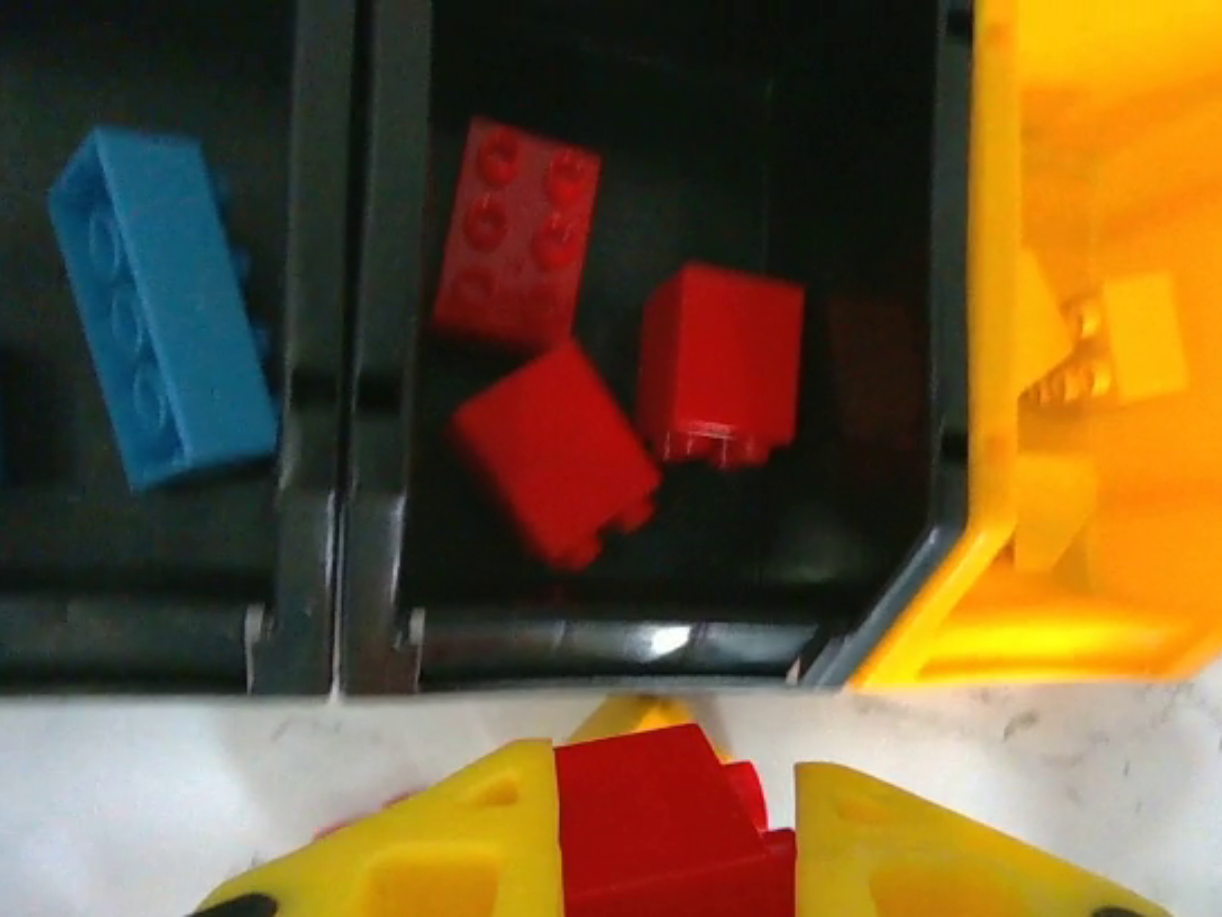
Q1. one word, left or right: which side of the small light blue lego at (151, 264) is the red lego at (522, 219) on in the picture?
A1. Right

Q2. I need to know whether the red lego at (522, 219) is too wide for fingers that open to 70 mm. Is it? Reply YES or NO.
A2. NO

